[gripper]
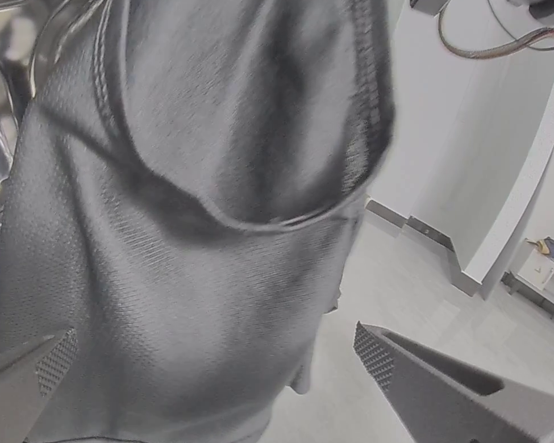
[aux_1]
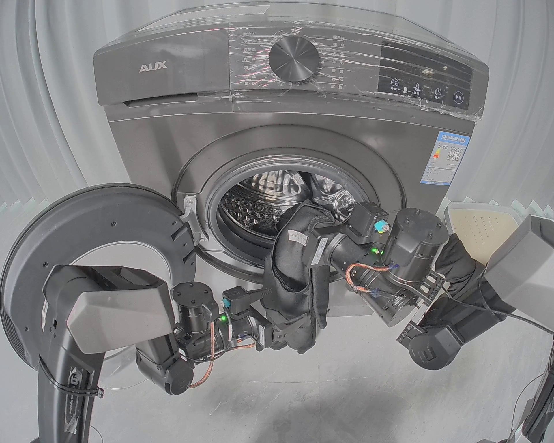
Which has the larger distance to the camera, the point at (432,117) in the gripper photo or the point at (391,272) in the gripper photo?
the point at (432,117) in the gripper photo
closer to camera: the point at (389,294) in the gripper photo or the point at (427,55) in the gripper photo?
The point at (389,294) in the gripper photo, by the look of it.
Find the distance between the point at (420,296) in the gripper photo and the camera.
The depth is 135 centimeters.
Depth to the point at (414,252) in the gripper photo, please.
The depth is 196 centimeters.
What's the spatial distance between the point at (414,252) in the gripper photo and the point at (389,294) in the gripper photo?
The distance is about 85 centimeters.
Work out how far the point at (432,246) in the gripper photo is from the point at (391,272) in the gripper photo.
Looks like 108 centimeters.
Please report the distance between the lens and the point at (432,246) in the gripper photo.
231 centimeters, roughly.
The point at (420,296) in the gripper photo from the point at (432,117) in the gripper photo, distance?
Somewhere around 151 centimeters.
